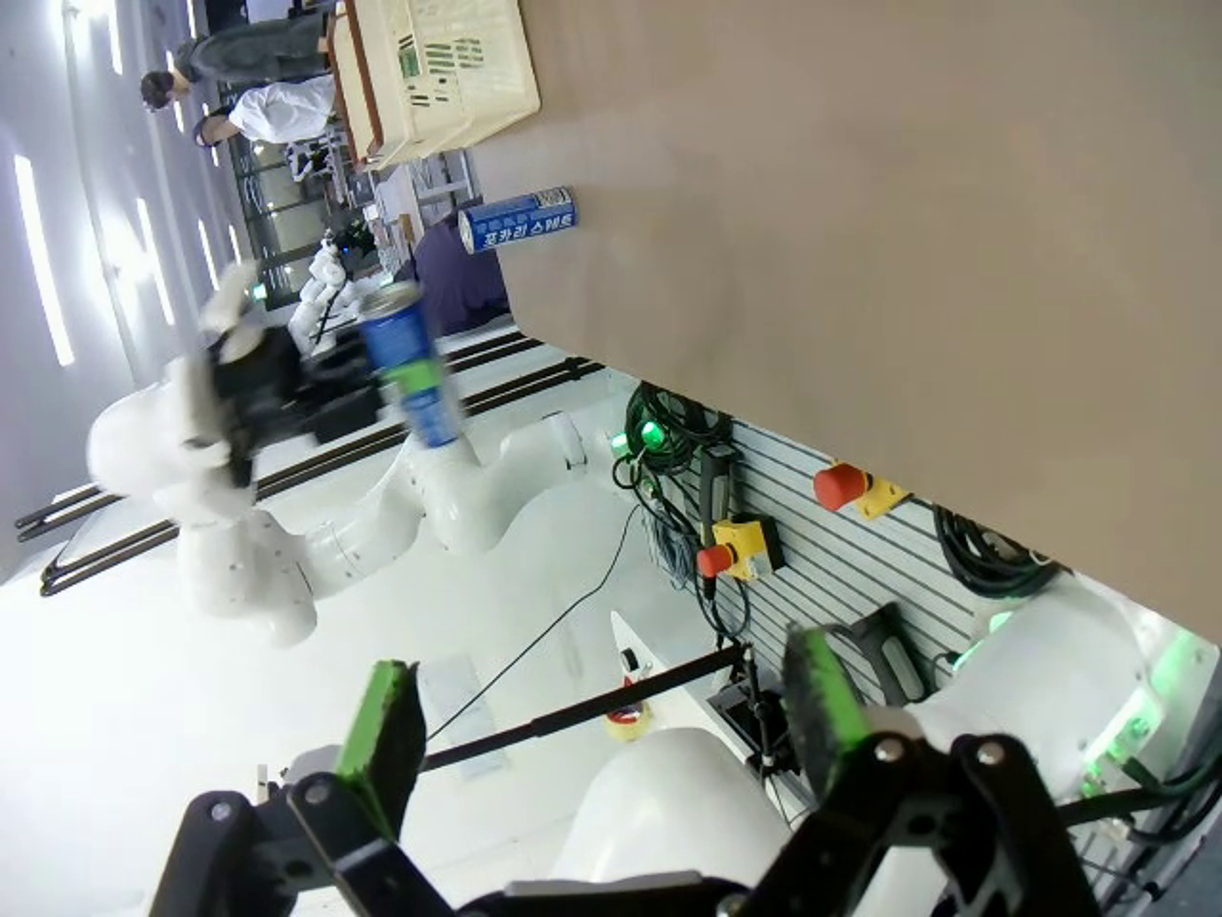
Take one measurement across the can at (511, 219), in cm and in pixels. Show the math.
Actual size ≈ 13.8 cm
Edge pixels: (461, 233), (574, 203)
Size in pixels = √((574 - 461)² + (233 - 203)²) = 117 px
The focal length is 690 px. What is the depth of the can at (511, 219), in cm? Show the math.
Distance = focal length · actual size / size in pixels = 690 · 13.8 / 117 = 81.4 cm
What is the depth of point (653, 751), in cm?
39.7
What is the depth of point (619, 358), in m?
0.82
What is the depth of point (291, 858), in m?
0.09
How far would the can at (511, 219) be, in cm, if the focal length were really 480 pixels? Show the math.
Distance = focal length · actual size / size in pixels = 480 · 13.8 / 117 = 56.6 cm
